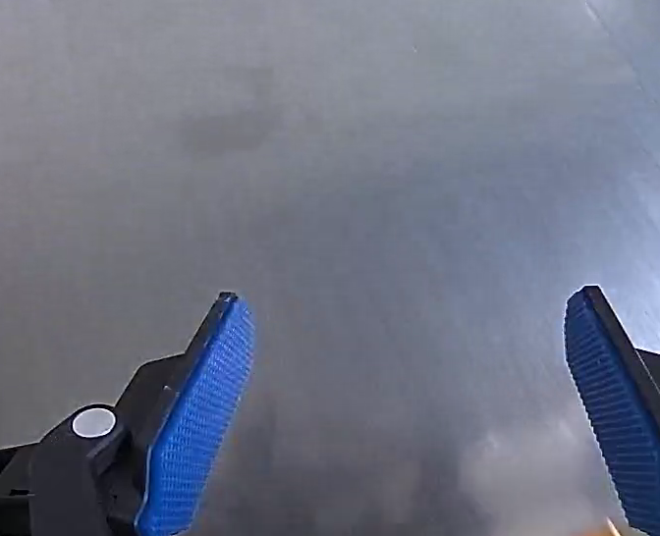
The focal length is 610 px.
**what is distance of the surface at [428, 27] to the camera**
roughly 23.5 cm

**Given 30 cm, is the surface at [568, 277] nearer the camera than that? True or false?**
true

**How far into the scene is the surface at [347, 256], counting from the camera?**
roughly 19.4 cm

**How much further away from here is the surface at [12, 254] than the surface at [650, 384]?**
roughly 10.6 cm

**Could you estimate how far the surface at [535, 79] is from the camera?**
roughly 22.7 cm

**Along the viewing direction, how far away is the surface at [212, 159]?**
roughly 20.6 cm

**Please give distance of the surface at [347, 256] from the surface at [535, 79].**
roughly 11.1 cm

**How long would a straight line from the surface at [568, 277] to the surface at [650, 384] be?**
roughly 11.7 cm

